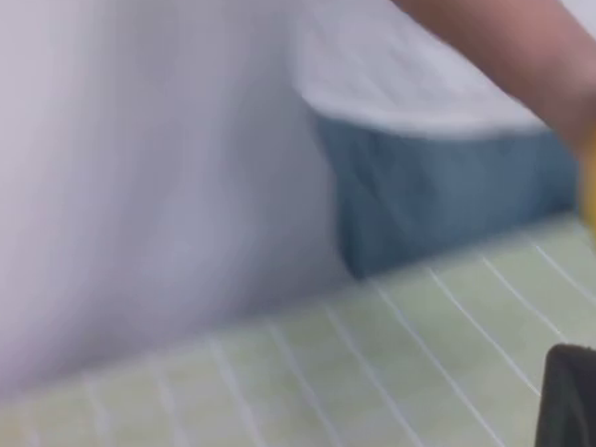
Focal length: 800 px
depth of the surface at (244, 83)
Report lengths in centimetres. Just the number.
72

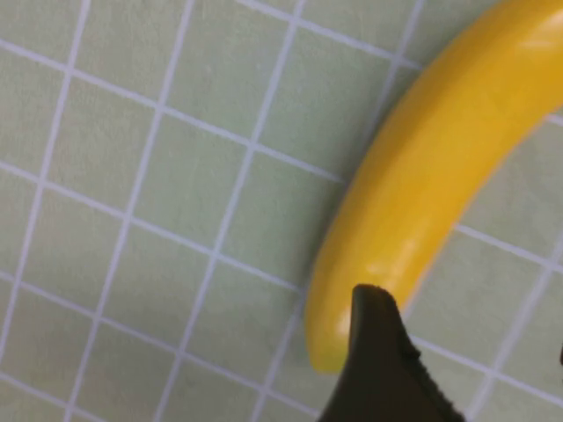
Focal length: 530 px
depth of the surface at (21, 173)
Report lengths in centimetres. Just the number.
26

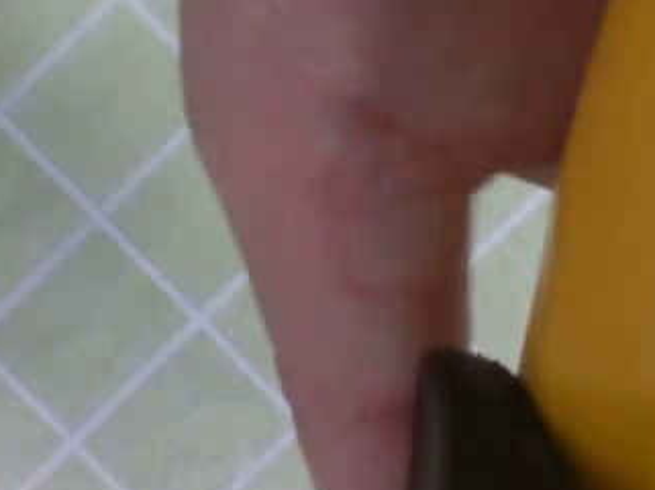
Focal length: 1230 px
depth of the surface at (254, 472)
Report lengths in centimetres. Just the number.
36

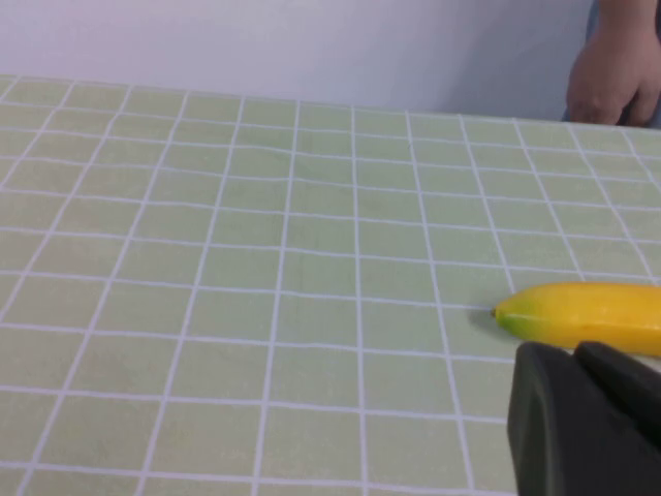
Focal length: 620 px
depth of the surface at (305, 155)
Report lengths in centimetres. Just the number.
52

